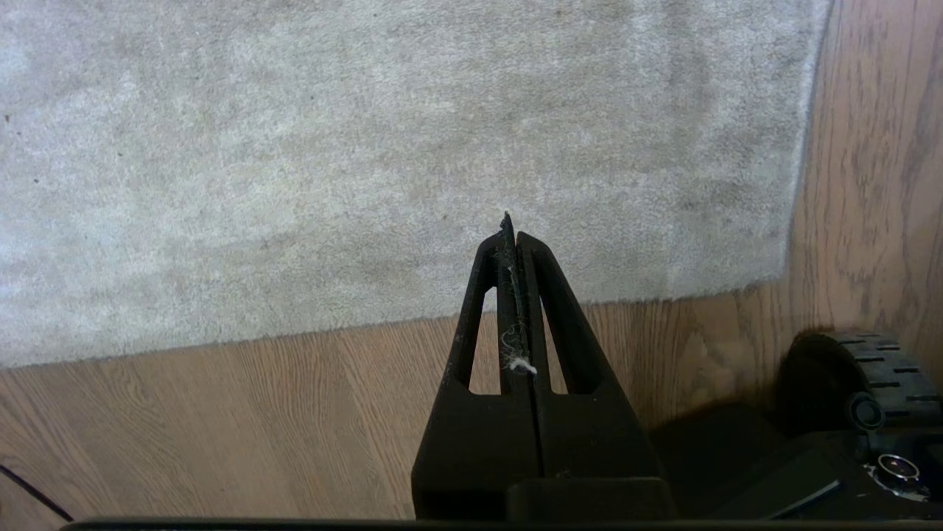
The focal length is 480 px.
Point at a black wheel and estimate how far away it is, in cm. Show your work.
Location: (859, 380)
Opposite edges: (776, 385), (924, 376)
Span in the image = √((924 − 776)² + (385 − 376)²) = 148 px
Actual span ≈ 14.0 cm
Distance from the camera = focal length × actual span / span in the image = 480 × 14.0 / 148 = 45.4 cm
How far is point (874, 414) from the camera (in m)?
0.368
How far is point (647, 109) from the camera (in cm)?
41.4
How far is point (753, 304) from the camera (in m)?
0.500
